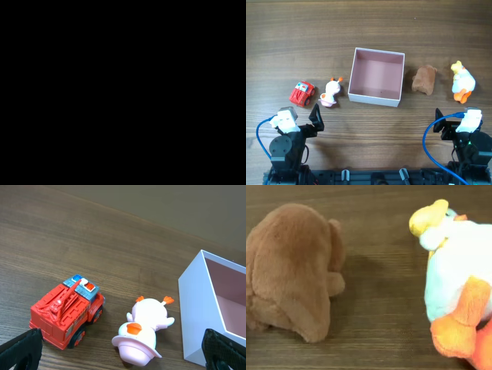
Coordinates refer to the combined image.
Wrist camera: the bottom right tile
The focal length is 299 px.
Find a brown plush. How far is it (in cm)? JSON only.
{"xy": [290, 274], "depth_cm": 21.4}
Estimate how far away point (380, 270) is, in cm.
29.8
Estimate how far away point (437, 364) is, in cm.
22.8
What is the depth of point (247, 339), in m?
0.262
